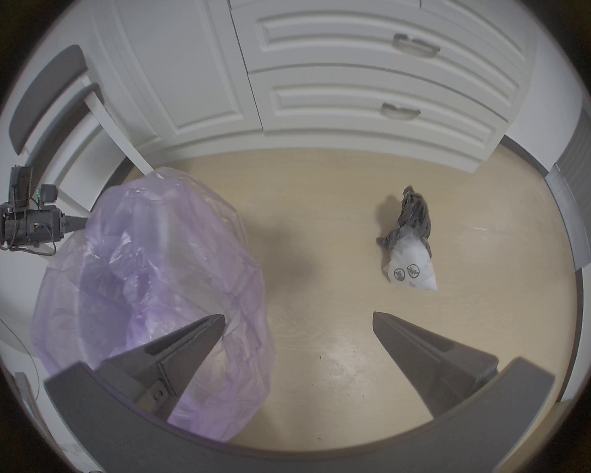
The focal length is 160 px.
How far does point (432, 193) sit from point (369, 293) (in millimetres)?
360

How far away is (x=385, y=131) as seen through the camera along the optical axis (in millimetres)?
377

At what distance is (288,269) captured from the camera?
33.2 centimetres

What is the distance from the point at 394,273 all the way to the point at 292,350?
240 mm

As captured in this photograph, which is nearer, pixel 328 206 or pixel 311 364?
pixel 311 364

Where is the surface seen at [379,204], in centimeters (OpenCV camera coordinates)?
(21.7, -8.5, 37.6)

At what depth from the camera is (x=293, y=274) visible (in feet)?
1.069

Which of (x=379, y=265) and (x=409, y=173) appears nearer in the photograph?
(x=379, y=265)

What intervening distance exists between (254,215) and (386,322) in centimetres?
37.7

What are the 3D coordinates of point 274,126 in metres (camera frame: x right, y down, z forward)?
(-0.064, -0.339, 0.430)

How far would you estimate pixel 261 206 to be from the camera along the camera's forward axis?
414 mm

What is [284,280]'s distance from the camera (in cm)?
32.3

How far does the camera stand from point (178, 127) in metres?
0.433

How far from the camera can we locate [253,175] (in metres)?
0.471

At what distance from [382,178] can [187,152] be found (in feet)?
2.493

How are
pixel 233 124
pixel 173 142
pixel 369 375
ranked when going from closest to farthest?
1. pixel 369 375
2. pixel 233 124
3. pixel 173 142

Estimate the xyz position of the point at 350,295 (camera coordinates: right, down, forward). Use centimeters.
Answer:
(11.0, 11.5, 29.4)

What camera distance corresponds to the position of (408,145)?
0.400 m

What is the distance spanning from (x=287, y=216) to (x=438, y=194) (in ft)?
1.492

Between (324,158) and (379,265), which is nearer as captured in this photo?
(379,265)

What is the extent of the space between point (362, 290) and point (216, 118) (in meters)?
0.636

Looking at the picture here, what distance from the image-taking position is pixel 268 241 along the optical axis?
1.202 feet

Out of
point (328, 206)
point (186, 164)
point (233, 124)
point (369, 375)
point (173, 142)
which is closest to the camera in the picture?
point (369, 375)
